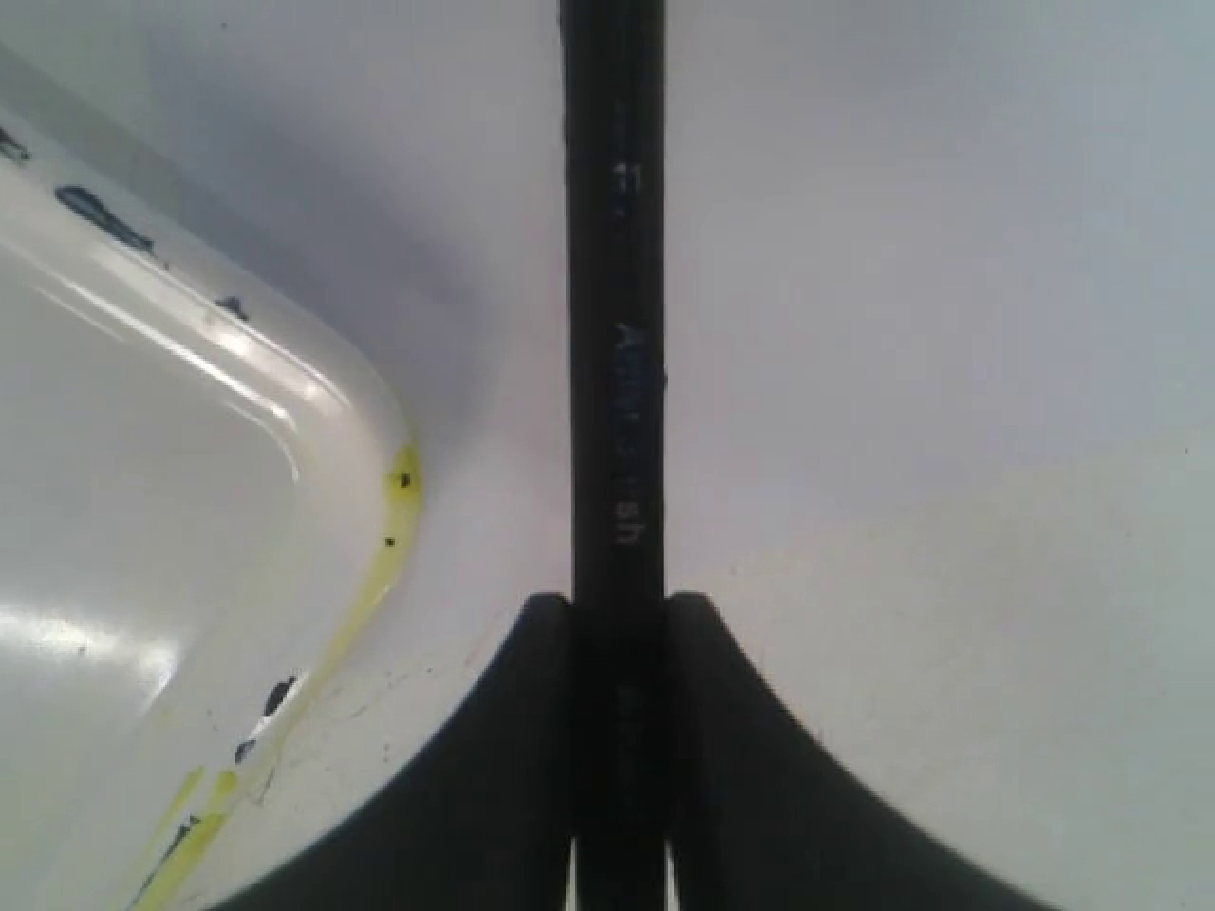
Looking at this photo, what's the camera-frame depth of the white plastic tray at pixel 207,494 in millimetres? Around 148mm
